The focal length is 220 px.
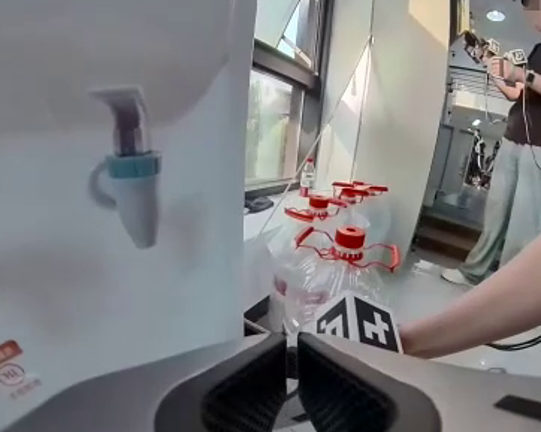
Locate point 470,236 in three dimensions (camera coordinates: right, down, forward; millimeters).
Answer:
(1742, 178, 1547)

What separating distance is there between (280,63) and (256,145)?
441 millimetres

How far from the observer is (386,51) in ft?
3.176

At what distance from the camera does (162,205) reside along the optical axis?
0.452 feet

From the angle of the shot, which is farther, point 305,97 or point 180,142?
point 305,97

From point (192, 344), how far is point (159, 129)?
7.59 inches

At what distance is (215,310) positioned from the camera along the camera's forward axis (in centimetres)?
21.0

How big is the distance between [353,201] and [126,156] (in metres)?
0.863

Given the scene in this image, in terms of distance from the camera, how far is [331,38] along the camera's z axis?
3.723 ft

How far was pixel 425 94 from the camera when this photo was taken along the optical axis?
35.60 inches

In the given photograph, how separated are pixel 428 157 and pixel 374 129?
1.080 feet

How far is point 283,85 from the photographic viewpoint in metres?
1.184

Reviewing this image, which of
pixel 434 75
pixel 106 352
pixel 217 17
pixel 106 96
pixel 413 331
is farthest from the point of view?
pixel 434 75

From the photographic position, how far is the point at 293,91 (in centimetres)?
127.1

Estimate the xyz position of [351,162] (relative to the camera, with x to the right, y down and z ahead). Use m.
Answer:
(0.475, -0.320, 1.254)

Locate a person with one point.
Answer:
(540,135)

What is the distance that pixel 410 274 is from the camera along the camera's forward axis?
1307 millimetres

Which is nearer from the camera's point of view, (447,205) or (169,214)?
(169,214)
